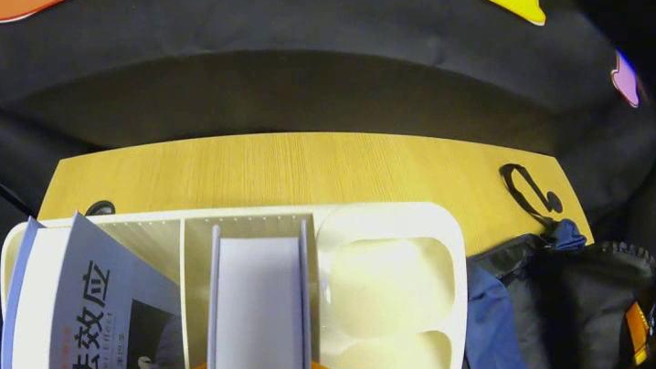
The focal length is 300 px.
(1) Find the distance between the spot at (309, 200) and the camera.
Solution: Roughly 0.399m.
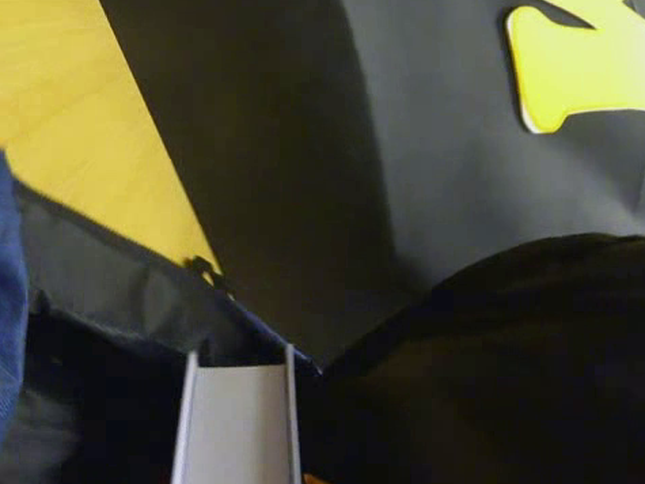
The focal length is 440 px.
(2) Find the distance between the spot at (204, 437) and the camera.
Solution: Roughly 0.108m.
